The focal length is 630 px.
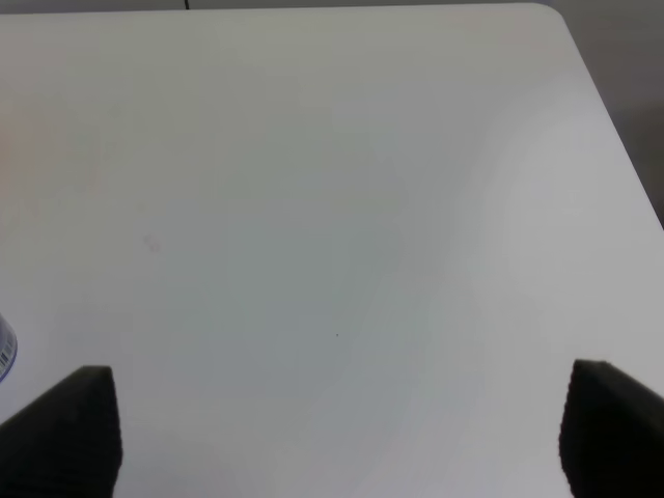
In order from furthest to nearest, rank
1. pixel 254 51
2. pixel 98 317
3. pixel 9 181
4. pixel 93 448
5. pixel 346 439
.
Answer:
pixel 254 51
pixel 9 181
pixel 98 317
pixel 346 439
pixel 93 448

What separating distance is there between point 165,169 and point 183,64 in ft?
0.437

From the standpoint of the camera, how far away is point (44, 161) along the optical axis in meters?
0.512

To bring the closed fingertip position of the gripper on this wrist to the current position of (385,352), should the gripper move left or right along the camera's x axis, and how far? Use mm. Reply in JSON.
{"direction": "right", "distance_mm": 32}

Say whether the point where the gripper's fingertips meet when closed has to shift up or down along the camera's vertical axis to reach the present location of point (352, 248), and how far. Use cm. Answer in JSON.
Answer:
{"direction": "up", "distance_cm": 3.1}

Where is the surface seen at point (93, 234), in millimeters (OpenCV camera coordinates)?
(-178, -11, 471)

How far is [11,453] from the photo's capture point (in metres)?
0.084

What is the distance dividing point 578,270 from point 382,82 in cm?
24.7

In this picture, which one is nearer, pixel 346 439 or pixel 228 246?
pixel 346 439

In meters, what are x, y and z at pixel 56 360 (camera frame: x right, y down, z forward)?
(-0.178, 0.071, 0.409)

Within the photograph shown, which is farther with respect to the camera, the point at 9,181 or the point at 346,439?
the point at 9,181

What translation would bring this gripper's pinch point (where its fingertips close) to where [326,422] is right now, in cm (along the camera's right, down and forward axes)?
(-0.7, 7.7, 27.0)

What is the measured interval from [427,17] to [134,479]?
509mm

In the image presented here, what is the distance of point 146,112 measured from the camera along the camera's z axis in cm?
55.1

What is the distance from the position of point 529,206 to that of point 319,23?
29.0cm

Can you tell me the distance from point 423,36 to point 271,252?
299mm

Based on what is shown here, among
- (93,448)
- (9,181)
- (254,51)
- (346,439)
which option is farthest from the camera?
(254,51)

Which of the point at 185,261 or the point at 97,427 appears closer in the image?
the point at 97,427

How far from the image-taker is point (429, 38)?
626 millimetres

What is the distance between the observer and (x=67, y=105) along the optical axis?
1.815 feet

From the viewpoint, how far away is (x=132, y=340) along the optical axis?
419mm

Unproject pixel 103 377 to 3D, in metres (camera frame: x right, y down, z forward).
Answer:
(-0.039, 0.022, 0.107)

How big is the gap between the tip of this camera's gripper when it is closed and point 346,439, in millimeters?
278

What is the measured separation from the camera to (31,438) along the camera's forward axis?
0.088 metres

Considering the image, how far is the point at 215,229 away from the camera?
1.564 ft

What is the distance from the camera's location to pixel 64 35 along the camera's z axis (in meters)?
0.611

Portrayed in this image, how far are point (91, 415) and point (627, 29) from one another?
2.757ft
